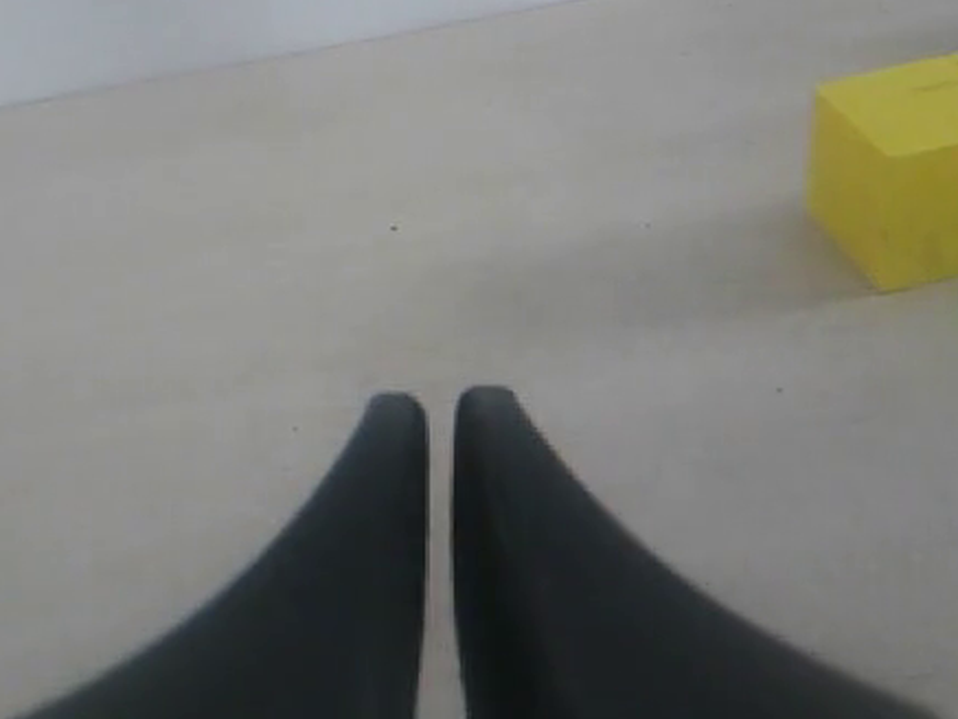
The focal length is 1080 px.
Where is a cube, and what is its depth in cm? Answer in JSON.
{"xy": [928, 167], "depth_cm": 36.6}
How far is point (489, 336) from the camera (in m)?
0.403
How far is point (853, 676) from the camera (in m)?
0.271
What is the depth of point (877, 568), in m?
0.298
